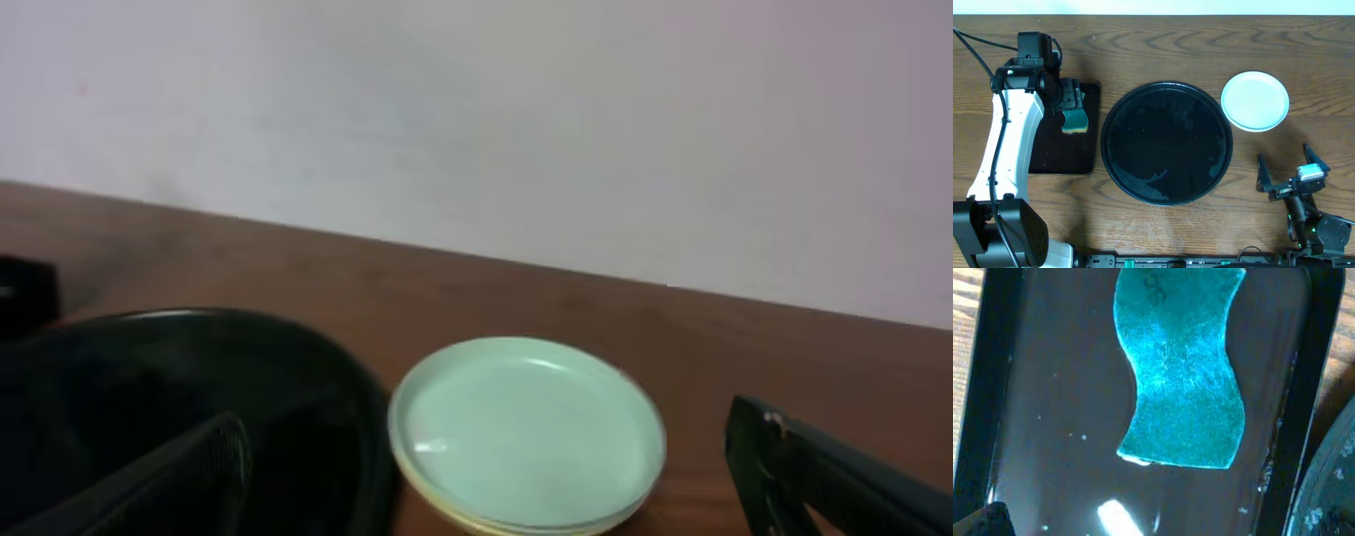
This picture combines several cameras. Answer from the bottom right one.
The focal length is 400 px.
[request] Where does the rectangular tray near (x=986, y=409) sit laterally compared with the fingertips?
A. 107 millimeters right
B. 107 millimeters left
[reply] B.
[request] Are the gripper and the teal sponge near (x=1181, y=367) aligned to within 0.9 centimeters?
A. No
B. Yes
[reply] A.
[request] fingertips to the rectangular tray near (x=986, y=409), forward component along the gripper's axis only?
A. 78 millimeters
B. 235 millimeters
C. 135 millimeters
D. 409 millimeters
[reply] C.
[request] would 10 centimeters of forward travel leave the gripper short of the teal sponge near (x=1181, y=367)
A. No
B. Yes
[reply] B.
